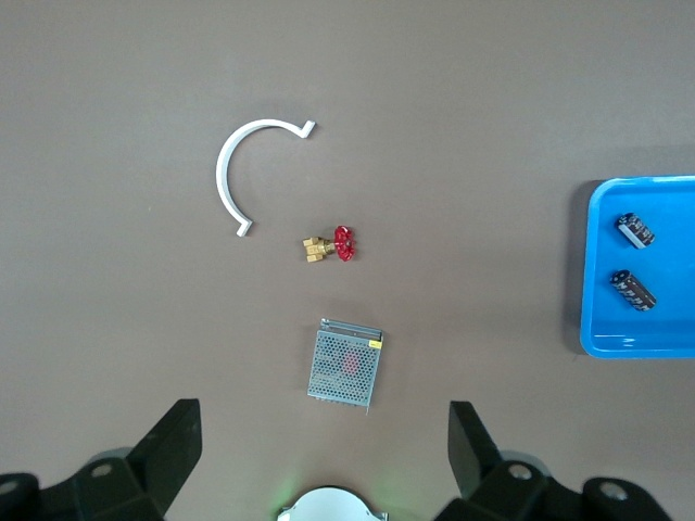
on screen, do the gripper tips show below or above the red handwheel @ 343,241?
Below.
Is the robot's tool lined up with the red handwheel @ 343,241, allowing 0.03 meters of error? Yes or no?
No.
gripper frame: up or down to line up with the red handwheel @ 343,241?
Up.
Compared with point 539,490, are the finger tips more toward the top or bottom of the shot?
Top.
